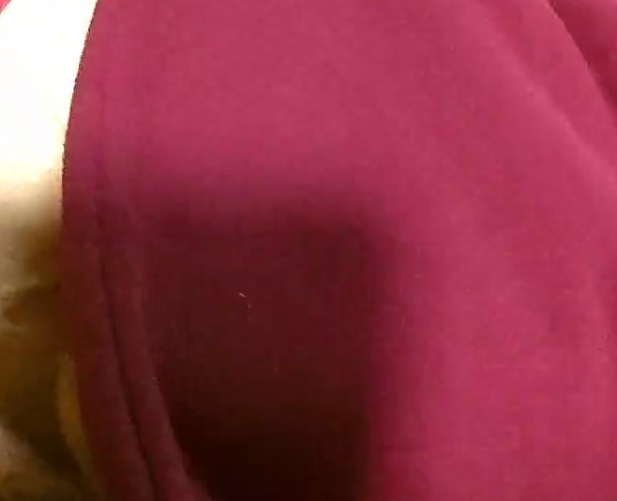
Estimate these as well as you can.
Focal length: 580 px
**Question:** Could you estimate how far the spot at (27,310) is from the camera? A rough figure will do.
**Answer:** 9 centimeters

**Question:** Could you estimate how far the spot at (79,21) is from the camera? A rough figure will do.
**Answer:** 11 centimeters

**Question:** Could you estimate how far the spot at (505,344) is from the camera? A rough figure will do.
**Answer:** 11 centimeters

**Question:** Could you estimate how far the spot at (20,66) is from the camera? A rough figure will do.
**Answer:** 10 centimeters

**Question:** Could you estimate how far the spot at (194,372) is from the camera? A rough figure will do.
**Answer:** 9 centimeters

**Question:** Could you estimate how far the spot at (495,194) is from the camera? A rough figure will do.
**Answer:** 12 centimeters

